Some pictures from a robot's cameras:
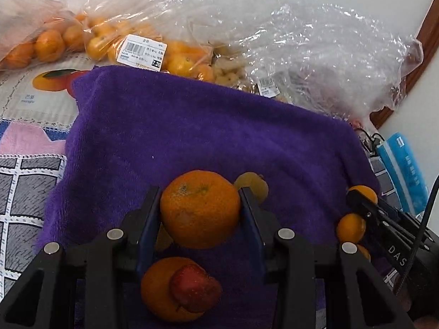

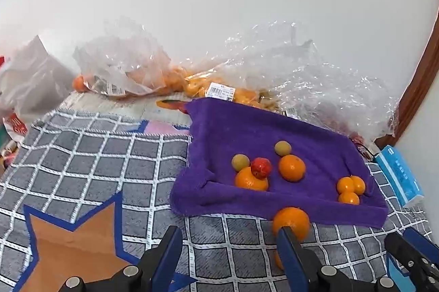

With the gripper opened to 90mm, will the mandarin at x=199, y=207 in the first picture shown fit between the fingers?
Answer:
Yes.
